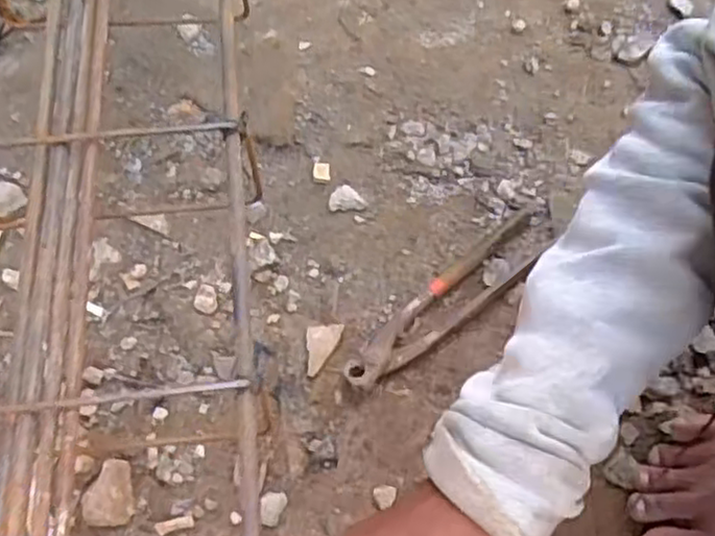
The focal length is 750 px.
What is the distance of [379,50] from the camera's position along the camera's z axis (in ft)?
2.330

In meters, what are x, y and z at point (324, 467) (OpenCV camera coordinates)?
(-0.025, 0.150, 0.561)

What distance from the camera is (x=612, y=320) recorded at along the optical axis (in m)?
0.330

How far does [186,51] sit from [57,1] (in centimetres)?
19.7

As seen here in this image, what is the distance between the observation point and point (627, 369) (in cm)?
33.6

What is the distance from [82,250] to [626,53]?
0.512m

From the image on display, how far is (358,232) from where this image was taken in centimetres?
64.1

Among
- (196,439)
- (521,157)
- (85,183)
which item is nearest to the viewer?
(85,183)

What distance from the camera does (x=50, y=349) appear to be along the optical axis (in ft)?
1.351

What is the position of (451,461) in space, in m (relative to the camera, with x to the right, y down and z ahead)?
(0.041, 0.085, 0.330)

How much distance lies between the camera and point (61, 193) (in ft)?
1.506

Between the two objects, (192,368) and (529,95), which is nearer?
(192,368)

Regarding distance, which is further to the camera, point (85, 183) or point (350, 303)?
point (350, 303)

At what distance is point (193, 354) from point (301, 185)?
6.96 inches

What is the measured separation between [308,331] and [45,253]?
22.6cm

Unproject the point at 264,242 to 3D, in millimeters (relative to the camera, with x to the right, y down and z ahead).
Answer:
(-80, -22, 647)

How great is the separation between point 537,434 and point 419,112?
1.388 feet

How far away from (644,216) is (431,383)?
281 mm

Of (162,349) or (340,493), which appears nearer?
(340,493)

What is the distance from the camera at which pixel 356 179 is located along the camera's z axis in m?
0.666

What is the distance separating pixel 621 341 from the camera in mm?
330

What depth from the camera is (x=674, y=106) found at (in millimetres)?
346

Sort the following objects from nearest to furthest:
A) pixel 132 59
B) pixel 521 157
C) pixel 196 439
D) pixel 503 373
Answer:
pixel 503 373
pixel 196 439
pixel 521 157
pixel 132 59
